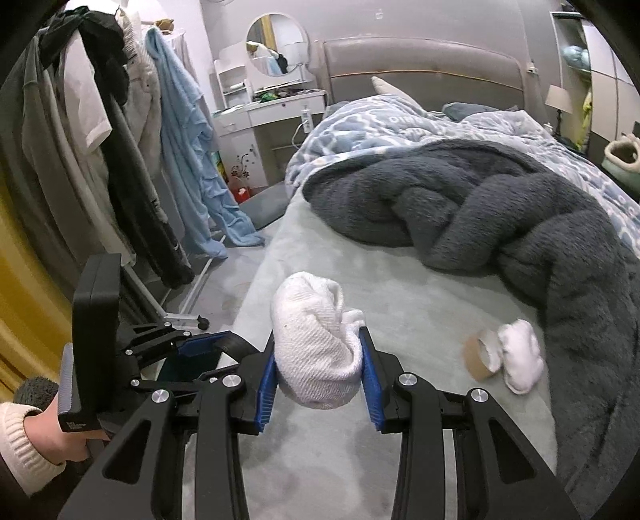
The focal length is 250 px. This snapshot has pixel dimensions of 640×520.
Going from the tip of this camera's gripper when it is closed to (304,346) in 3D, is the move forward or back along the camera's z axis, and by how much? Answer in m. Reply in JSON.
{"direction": "back", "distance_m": 0.038}

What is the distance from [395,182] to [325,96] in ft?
4.361

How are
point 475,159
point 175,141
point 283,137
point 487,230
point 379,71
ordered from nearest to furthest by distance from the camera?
point 487,230 < point 475,159 < point 175,141 < point 379,71 < point 283,137

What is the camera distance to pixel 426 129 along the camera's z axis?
735 mm

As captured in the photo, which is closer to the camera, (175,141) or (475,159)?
(475,159)

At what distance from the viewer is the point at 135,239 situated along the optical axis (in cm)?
55.0

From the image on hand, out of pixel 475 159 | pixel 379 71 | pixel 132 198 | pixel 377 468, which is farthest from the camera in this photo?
pixel 379 71

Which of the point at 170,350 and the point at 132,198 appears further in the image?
the point at 132,198

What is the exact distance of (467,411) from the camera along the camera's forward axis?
0.059 meters

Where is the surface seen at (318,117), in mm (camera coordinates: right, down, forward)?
(-6, -937, 1311)

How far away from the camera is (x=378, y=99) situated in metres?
0.913

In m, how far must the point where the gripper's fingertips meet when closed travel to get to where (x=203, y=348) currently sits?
0.133

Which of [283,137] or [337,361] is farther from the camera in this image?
[283,137]

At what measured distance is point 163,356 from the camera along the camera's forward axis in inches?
6.81

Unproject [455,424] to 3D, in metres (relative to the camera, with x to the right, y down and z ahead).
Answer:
(0.045, 0.051, 0.060)

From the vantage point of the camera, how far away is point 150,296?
80.7cm

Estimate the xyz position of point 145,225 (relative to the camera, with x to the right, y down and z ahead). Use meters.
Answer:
(-0.463, -0.117, 0.524)

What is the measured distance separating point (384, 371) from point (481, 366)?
179 mm

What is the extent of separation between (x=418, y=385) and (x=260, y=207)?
56.63 inches

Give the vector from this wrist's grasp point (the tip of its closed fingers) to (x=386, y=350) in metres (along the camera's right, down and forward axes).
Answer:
(0.071, 0.051, 0.120)

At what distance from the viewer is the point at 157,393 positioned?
6.0cm

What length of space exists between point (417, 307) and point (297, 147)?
170.6 centimetres

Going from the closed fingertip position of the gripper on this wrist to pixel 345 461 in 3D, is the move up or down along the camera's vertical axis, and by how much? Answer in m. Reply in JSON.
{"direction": "down", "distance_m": 0.134}

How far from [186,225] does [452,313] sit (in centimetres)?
115.0

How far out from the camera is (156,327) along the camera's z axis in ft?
0.640

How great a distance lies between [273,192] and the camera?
1.494 metres

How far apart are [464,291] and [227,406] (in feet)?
1.037
